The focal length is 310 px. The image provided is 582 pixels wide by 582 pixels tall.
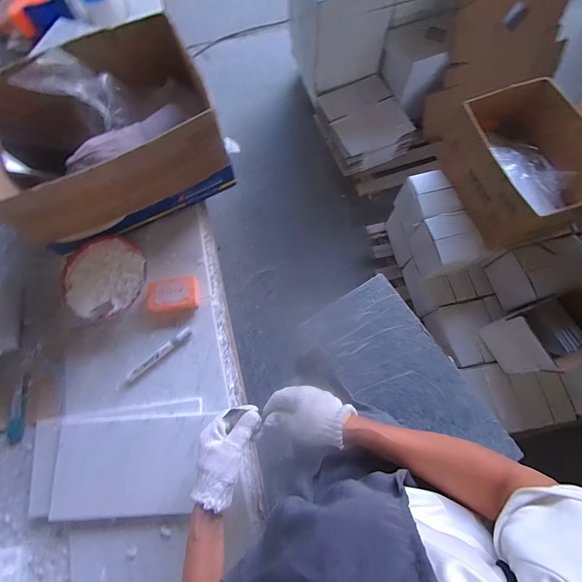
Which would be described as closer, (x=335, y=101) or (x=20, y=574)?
(x=20, y=574)

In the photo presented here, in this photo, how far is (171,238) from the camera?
69.3 cm

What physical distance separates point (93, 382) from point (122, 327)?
4.52 inches

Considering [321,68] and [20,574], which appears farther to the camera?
[321,68]

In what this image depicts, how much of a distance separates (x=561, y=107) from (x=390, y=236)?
661 millimetres

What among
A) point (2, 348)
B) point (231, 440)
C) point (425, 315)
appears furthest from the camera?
point (425, 315)

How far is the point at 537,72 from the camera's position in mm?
1401

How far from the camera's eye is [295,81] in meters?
1.786

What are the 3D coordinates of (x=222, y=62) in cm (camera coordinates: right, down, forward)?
(-41.8, -140.4, 189.9)

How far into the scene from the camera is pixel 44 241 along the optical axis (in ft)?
2.100

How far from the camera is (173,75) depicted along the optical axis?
674 millimetres

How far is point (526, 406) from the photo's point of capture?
3.272ft

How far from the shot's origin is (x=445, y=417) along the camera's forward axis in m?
0.709

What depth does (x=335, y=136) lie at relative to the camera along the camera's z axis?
1517 mm

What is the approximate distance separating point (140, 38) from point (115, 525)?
0.906 meters

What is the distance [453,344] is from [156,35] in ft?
4.115

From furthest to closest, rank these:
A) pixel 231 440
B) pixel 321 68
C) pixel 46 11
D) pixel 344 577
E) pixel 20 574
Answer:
pixel 321 68 → pixel 46 11 → pixel 20 574 → pixel 231 440 → pixel 344 577

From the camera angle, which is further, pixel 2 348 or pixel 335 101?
pixel 335 101

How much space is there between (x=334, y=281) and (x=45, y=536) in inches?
46.42

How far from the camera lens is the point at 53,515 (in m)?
0.526

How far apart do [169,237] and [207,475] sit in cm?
49.0

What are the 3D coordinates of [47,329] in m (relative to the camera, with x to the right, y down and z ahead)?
(-0.507, 0.080, 0.643)

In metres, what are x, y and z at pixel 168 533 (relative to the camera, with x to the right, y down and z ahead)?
(-0.208, 0.413, 0.526)
